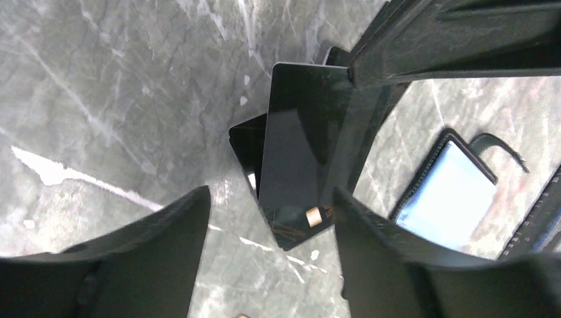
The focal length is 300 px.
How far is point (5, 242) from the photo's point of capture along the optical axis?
13.0 centimetres

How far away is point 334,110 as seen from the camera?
0.131 m

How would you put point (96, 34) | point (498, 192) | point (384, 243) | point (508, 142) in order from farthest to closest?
point (498, 192)
point (508, 142)
point (96, 34)
point (384, 243)

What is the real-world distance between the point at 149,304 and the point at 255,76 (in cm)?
11.1

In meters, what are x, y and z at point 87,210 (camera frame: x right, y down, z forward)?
(-0.090, 0.024, 0.140)

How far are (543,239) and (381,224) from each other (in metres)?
0.424

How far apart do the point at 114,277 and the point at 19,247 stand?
100mm

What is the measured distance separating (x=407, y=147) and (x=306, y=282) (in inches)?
4.87

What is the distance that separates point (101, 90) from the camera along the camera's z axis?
12.8cm

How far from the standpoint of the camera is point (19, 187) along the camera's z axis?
0.126 meters

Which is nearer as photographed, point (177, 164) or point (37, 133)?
point (37, 133)

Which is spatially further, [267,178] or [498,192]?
[498,192]

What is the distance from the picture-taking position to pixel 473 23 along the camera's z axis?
3.93 inches

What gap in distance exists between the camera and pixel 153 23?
0.128m

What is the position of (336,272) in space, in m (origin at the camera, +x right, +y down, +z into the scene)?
(0.043, 0.087, 0.230)

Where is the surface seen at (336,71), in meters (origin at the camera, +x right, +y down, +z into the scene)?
(0.022, -0.035, 0.120)

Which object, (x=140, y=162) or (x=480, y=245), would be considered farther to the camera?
(x=480, y=245)

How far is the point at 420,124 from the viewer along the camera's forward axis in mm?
220

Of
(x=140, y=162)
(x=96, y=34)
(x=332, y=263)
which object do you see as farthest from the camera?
(x=332, y=263)

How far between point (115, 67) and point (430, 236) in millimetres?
258

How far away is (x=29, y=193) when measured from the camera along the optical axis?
0.128 m

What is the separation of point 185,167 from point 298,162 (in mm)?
58

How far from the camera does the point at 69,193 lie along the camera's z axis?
0.441 feet
